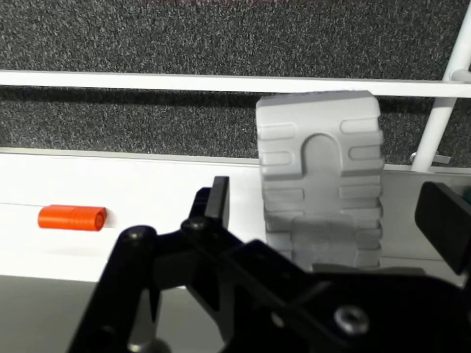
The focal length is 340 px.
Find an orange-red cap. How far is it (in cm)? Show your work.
Location: (58, 216)
Opposite edges: (38, 216), (105, 219)
Size in pixels = sqrt((105 - 38)**2 + (219 - 216)**2) = 67 px
Physical size ~ 4.5 cm
Depth = focal length * physical size / size in pixels = 340 * 4.5 / 67 = 22.8 cm
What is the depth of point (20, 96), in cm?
93.2
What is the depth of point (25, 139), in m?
1.004
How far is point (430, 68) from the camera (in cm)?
80.0
